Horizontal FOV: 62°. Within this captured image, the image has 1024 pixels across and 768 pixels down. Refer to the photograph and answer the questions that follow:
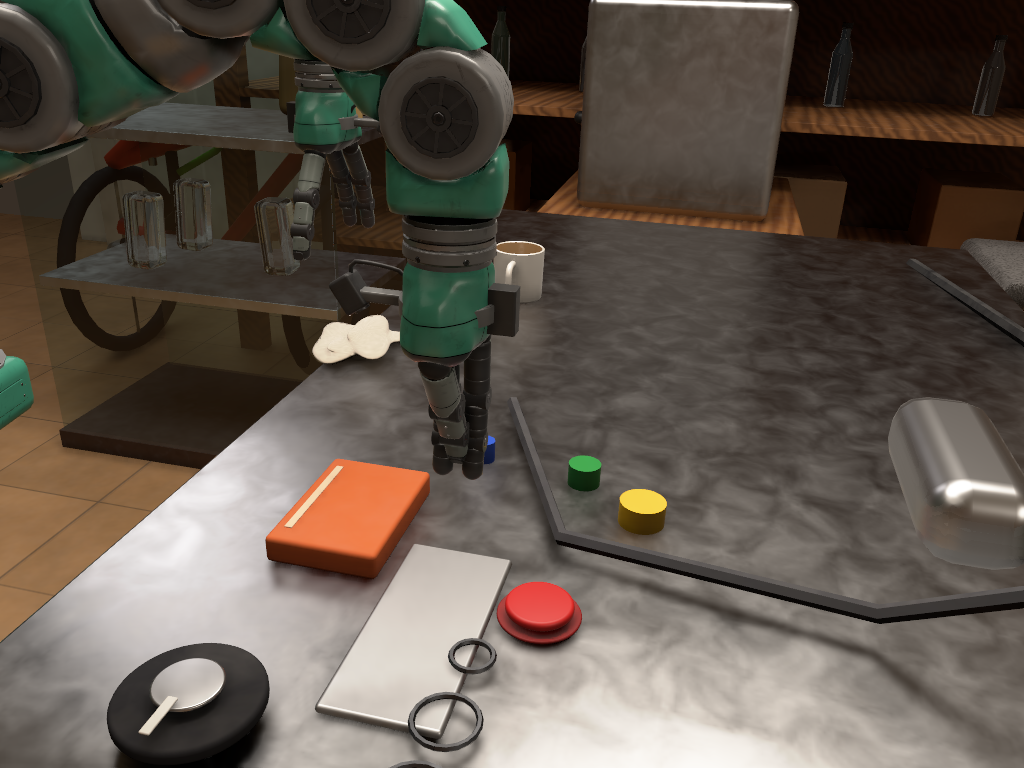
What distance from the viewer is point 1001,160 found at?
3.35 metres

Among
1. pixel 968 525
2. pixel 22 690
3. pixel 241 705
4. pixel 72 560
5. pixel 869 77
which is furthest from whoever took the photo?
pixel 869 77

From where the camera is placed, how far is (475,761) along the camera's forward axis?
1.982ft

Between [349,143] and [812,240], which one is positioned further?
[812,240]

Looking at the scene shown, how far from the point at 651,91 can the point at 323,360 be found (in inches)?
59.59

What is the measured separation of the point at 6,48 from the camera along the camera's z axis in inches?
18.39

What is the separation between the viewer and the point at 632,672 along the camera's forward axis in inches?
27.14

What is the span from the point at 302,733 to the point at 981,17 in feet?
11.69

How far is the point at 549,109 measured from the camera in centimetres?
279.6

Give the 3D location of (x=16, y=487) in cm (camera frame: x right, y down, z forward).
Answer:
(-141.4, 29.5, 244.7)

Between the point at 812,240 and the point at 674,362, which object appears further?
the point at 812,240

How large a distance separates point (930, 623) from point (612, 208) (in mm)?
1905

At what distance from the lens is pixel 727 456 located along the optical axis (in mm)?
1025

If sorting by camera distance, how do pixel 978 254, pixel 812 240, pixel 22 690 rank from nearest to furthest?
pixel 22 690 < pixel 812 240 < pixel 978 254

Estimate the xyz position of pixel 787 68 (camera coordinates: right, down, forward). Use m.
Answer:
(0.726, -0.831, 2.260)

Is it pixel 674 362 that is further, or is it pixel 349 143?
pixel 674 362

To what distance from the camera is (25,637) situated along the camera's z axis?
70.3 centimetres

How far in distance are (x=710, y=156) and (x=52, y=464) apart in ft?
6.97

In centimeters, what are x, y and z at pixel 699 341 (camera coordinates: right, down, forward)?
(30.0, -6.8, 137.1)

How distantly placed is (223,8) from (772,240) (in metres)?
1.70

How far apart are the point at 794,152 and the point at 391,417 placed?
9.601 feet

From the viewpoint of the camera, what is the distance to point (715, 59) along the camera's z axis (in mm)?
2283

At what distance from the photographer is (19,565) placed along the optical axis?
2.12 m
